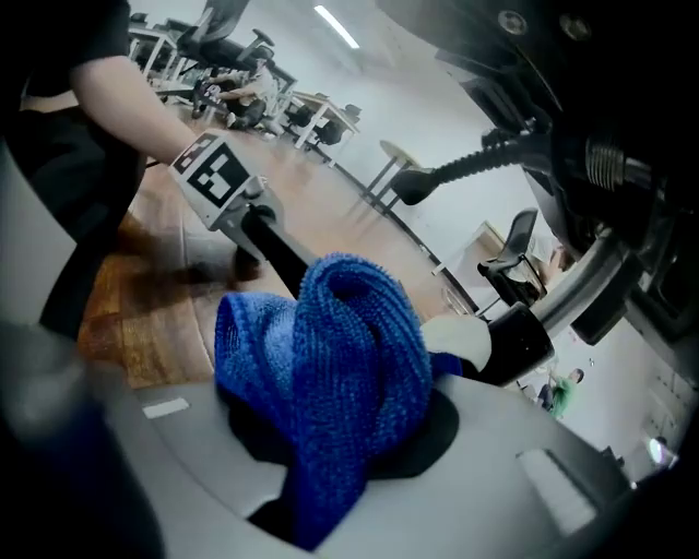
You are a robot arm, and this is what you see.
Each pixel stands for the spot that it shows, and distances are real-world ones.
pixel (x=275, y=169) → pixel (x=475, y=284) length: 268.3 cm.
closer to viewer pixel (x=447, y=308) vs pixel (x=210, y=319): Pixel (x=210, y=319).
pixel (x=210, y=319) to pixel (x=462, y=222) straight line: 278.4 cm.
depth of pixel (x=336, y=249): 56.7 cm.
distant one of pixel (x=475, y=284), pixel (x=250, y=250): Pixel (x=475, y=284).
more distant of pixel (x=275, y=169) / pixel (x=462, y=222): Pixel (x=462, y=222).
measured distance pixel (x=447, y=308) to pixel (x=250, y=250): 119.1 cm.
